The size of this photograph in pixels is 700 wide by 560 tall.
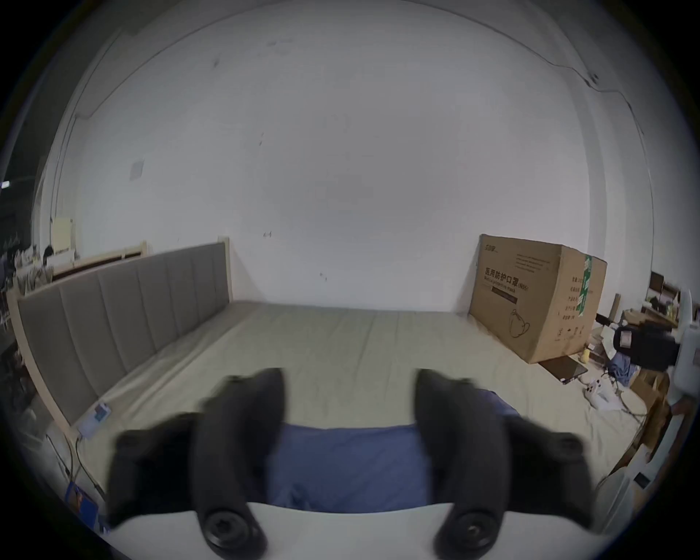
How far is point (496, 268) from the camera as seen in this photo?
0.937 meters

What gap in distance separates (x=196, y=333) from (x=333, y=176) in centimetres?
102.3

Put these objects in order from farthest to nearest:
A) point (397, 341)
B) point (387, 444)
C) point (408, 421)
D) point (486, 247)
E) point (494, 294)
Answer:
point (486, 247) → point (494, 294) → point (397, 341) → point (408, 421) → point (387, 444)

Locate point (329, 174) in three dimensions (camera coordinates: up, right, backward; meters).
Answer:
(0.574, -0.113, -1.016)

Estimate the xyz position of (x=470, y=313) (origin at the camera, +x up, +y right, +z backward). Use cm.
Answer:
(-20.7, 76.3, -117.3)

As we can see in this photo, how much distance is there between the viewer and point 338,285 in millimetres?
1163

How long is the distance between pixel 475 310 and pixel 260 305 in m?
1.284

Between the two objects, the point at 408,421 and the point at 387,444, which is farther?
the point at 408,421

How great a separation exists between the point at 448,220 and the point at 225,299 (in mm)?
1371

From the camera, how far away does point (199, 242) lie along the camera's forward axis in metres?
1.099

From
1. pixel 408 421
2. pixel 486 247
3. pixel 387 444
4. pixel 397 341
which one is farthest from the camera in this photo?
pixel 486 247

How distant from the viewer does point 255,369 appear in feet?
1.895

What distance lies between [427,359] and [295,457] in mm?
552

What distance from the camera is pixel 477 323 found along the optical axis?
39.87 inches

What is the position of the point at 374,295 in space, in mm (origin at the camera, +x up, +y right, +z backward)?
(-85, 138, -1174)

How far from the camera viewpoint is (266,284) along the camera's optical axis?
1.165m

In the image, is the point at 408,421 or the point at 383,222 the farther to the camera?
the point at 383,222

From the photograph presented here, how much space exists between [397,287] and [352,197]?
556mm

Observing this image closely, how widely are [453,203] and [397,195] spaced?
0.334 m

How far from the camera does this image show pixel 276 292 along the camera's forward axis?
1.177 meters

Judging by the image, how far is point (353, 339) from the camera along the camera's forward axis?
32.53 inches

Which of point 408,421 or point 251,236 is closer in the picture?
point 408,421

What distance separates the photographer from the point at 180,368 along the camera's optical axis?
49.1cm
